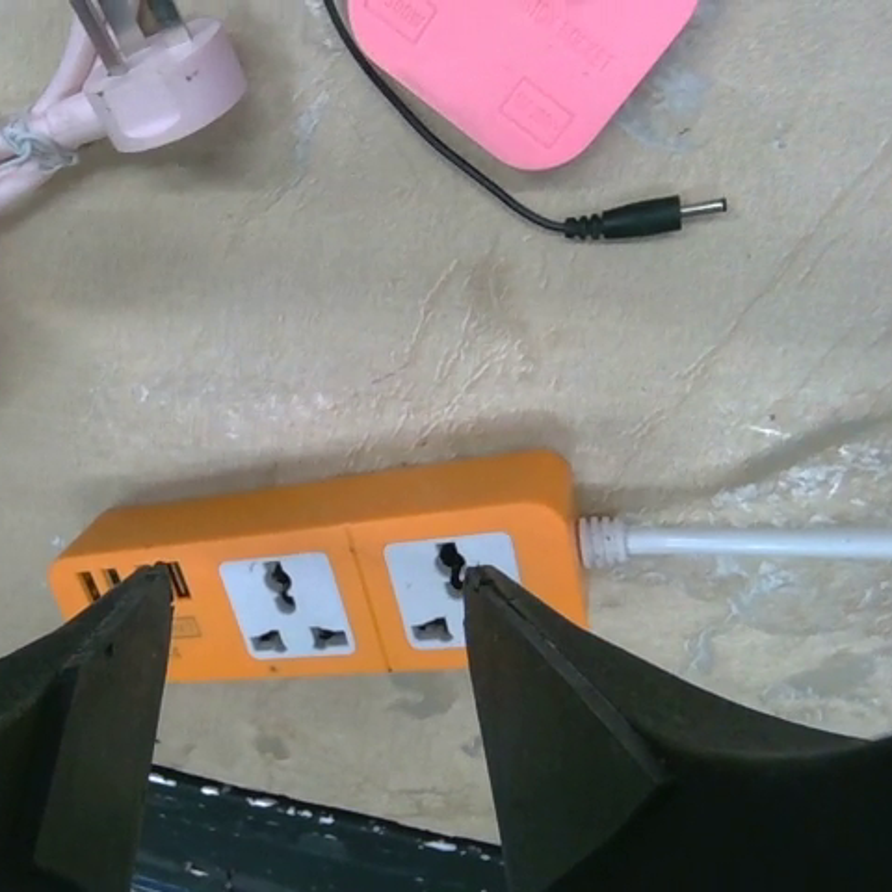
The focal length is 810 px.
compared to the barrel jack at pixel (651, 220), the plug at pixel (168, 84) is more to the left in this shot.
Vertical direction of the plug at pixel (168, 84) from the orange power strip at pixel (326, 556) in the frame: up
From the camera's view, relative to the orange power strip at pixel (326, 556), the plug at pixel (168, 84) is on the left.
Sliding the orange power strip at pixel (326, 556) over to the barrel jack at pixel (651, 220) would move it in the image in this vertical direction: up.
